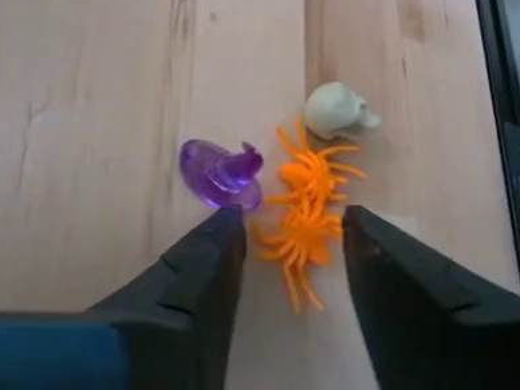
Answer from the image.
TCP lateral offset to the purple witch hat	left by 18mm
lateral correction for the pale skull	right
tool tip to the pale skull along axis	22mm
